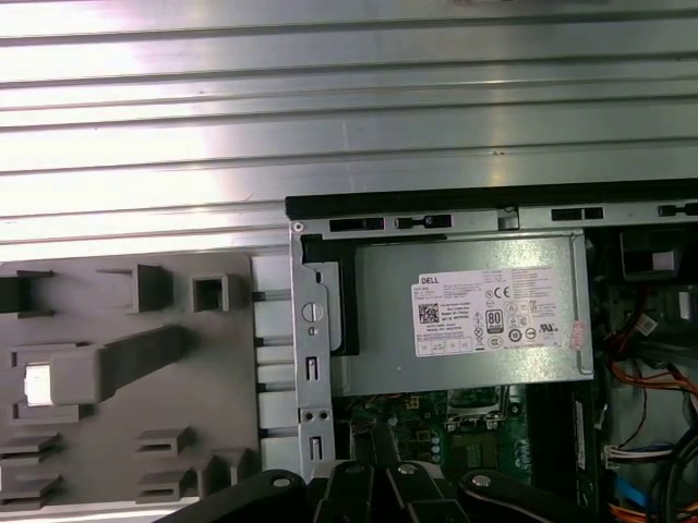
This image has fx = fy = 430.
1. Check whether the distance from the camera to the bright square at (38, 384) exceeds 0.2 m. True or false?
true
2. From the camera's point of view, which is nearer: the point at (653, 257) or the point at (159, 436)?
point at (653, 257)
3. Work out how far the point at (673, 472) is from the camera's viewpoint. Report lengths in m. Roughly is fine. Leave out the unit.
0.30
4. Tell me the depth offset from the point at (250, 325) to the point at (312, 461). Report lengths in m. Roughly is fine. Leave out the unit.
-0.17
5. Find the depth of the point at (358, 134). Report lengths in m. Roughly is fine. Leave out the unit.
0.39
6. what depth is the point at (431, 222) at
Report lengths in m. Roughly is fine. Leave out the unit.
0.21
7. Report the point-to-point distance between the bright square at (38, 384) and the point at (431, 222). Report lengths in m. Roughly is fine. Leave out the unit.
0.35
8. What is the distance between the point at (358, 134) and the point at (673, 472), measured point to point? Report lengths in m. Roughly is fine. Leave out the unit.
0.36
